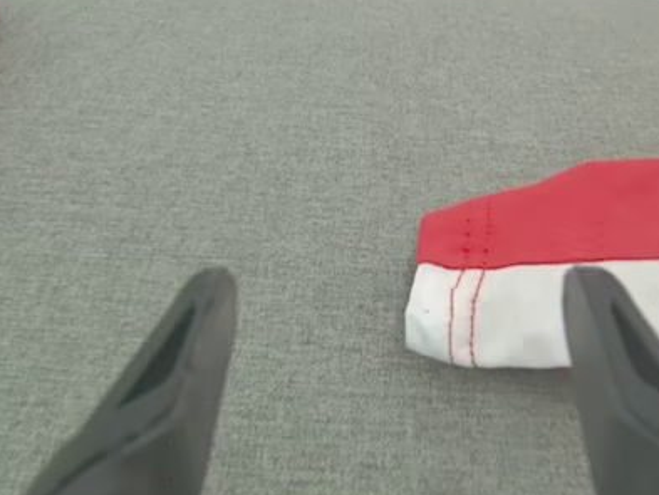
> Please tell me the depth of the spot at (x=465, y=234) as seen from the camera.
214mm.
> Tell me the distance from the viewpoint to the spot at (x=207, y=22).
Around 364mm.
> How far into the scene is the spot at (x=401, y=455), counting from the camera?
The camera is 184mm from the spot at (x=401, y=455).
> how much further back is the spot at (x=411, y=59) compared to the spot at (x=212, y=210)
Something like 88mm.
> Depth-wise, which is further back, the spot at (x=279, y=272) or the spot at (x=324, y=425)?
The spot at (x=279, y=272).
